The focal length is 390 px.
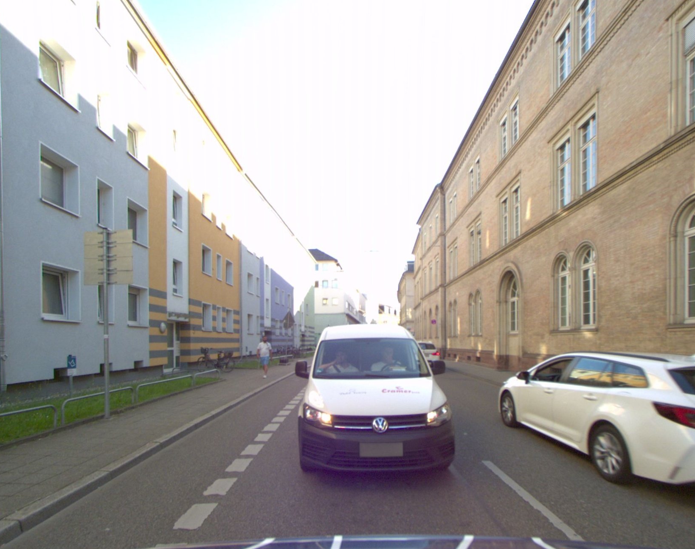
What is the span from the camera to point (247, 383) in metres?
13.6

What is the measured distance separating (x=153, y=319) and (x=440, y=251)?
79.2 ft

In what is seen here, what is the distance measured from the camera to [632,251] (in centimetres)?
1033

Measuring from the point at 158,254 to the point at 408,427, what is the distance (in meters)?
13.3

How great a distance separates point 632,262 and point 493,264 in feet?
34.5

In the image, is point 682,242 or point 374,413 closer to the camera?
point 374,413

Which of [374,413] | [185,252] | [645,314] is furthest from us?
[185,252]

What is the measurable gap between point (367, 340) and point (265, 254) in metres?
25.4

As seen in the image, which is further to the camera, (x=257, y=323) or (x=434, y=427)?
(x=257, y=323)

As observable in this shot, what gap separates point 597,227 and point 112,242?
41.4 feet

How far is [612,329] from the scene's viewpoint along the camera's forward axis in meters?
10.8

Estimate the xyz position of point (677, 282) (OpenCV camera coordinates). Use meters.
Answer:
(7.34, 0.23, 8.89)

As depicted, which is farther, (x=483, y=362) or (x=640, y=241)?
(x=483, y=362)

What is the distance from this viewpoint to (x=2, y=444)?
5.06 m

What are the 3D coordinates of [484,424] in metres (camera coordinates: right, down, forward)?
(2.68, 2.95, 7.26)

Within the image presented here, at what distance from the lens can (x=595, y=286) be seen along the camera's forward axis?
12243mm

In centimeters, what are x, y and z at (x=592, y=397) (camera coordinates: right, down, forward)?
(297, 150, 458)

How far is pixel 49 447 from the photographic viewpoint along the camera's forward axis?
5312 millimetres

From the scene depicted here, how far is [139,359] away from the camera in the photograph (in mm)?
12475

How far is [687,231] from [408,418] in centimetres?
890

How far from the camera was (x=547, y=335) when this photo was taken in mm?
14419

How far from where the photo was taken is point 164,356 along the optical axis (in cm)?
1402

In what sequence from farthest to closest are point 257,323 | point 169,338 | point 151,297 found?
point 257,323
point 169,338
point 151,297
